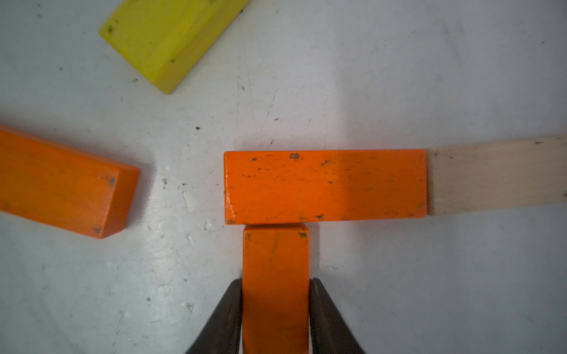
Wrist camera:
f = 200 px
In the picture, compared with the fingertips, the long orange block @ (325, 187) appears higher.
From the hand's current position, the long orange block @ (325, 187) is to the right.
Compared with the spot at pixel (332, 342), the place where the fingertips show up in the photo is higher.
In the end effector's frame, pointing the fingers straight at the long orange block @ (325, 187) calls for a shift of 0.021 meters right and 0.046 meters up.
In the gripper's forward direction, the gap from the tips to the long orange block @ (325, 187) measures 0.012 meters.
